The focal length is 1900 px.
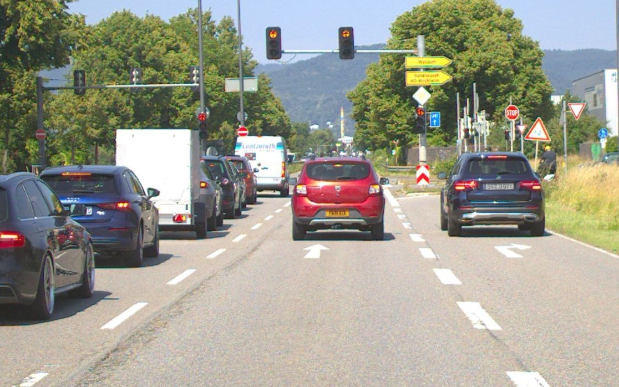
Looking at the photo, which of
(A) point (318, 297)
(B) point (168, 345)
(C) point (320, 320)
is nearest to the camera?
(B) point (168, 345)

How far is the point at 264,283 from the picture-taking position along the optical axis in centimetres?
2330

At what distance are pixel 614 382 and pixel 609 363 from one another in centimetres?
124

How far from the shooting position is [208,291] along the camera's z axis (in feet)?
72.0

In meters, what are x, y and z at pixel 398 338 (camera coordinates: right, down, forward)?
(0.76, 1.23, 16.26)

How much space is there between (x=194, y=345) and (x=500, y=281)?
27.1 feet

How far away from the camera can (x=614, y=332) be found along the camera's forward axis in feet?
54.7

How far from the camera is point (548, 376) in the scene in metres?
13.3

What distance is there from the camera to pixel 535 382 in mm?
12956

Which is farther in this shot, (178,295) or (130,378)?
(178,295)

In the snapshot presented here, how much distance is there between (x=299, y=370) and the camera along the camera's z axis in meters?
13.7

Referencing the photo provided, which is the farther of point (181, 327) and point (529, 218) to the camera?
point (529, 218)

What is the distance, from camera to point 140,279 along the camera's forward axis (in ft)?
79.1

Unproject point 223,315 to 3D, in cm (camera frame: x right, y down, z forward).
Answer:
(-84, 119, 1871)

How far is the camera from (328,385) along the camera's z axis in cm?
1285

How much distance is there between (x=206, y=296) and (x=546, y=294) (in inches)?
149

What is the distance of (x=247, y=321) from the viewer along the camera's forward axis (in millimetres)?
17851

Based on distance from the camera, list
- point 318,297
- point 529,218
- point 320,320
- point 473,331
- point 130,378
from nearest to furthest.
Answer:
point 130,378 < point 473,331 < point 320,320 < point 318,297 < point 529,218

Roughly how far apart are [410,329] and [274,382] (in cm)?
424

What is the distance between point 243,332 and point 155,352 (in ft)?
5.79

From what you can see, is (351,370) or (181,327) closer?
(351,370)

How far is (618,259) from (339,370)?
14996 mm

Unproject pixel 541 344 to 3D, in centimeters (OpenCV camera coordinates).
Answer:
(191, 123, 1560)
